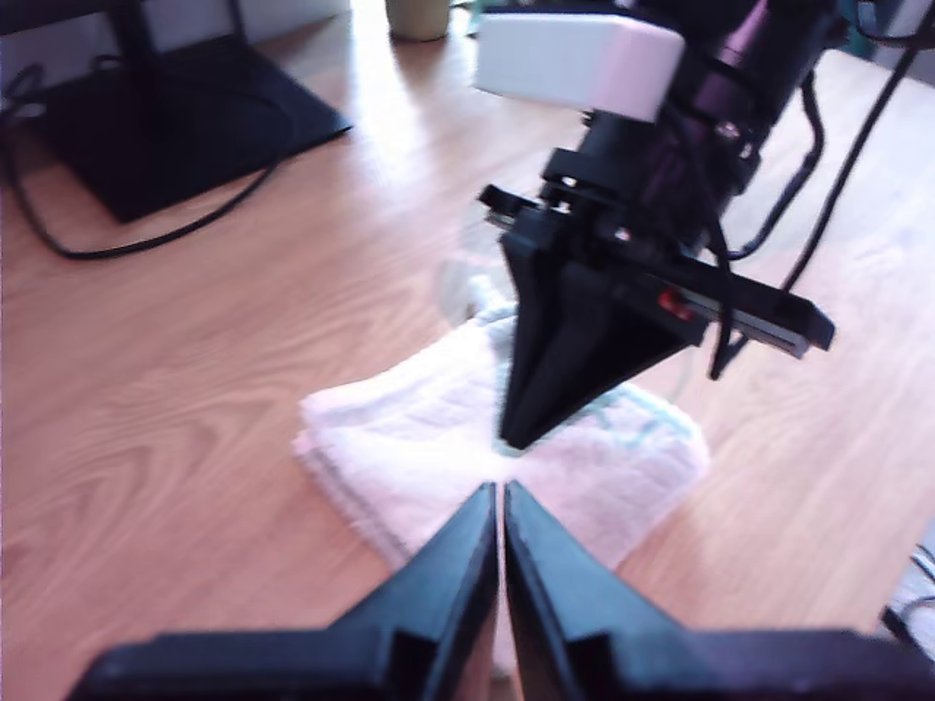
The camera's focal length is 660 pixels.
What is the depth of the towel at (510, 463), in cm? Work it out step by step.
Physical span ≈ 14.0 cm
Edges: (405, 360), (615, 566)
Apparent span = √((615 - 405)² + (566 - 360)²) = 294 px
Depth = focal length × physical span / apparent span = 660 × 14.0 / 294 = 31.4 cm
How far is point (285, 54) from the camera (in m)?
0.575
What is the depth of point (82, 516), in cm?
29.1
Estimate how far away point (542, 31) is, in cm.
18.8
